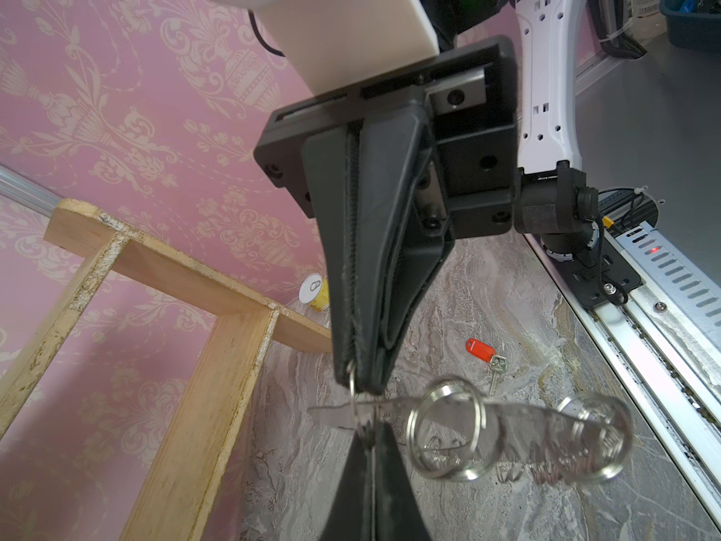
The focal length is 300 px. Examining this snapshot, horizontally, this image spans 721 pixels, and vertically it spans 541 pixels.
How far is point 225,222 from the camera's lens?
737 millimetres

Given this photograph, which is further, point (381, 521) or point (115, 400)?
point (115, 400)

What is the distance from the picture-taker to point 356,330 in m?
0.087

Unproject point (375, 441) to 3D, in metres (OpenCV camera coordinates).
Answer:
(0.004, 0.044, 0.084)

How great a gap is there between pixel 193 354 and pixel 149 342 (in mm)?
96

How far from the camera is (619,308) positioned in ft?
1.193

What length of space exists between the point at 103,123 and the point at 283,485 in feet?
2.325

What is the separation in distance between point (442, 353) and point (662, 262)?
1.003 ft

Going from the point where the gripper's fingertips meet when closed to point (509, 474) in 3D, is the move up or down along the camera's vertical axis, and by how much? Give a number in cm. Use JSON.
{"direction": "down", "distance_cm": 18.2}

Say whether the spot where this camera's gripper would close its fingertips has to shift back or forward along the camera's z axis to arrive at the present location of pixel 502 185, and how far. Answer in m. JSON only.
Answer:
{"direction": "forward", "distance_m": 0.027}

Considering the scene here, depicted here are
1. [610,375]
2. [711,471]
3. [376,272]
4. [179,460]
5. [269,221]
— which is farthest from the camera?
[269,221]

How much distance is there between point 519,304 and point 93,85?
2.515 feet

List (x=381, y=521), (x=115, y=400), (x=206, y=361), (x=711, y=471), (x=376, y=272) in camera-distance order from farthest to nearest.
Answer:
(x=115, y=400) > (x=206, y=361) > (x=711, y=471) > (x=376, y=272) > (x=381, y=521)

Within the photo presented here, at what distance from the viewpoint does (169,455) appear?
486 mm

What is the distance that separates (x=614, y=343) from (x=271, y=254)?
727 millimetres

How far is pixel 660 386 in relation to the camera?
1.022ft

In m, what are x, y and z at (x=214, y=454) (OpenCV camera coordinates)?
(-0.191, 0.225, 0.411)

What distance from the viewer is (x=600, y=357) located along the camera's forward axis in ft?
1.161

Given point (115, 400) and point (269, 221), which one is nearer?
point (115, 400)

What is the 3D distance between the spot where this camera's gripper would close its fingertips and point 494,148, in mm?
104

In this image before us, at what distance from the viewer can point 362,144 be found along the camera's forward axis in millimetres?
99

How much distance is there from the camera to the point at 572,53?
1.051ft

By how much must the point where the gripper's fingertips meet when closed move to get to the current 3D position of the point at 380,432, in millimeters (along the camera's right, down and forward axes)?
(2, -6, -7)

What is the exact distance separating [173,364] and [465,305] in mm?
644

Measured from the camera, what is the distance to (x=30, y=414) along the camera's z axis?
50.5 centimetres

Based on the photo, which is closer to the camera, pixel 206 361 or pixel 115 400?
pixel 206 361

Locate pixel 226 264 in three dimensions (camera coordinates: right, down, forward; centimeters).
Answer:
(-35.5, -1.5, 82.5)
